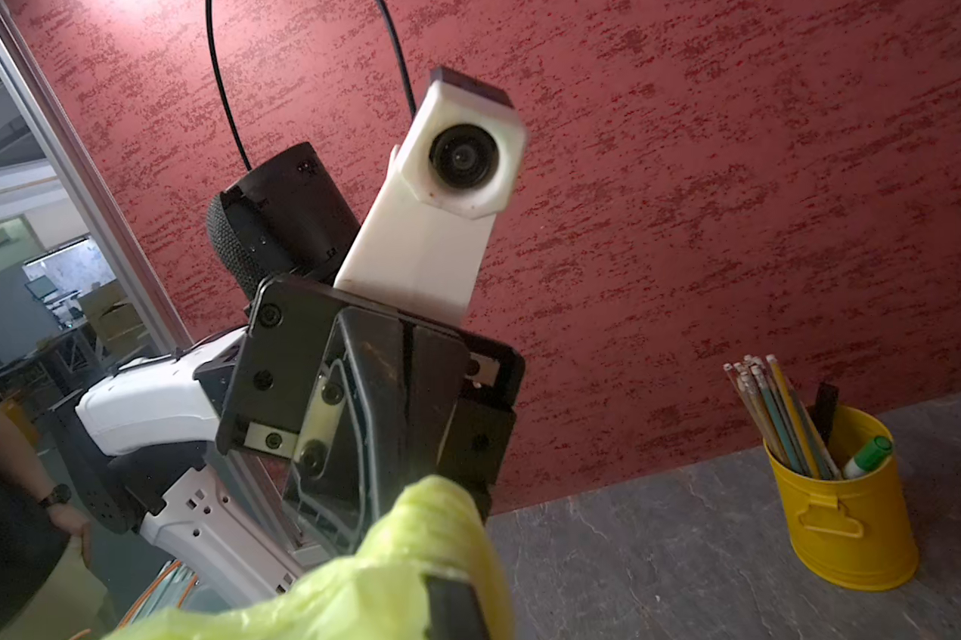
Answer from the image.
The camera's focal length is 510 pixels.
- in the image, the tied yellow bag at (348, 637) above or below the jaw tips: Below.
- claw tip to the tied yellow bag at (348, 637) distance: 2.7 cm.
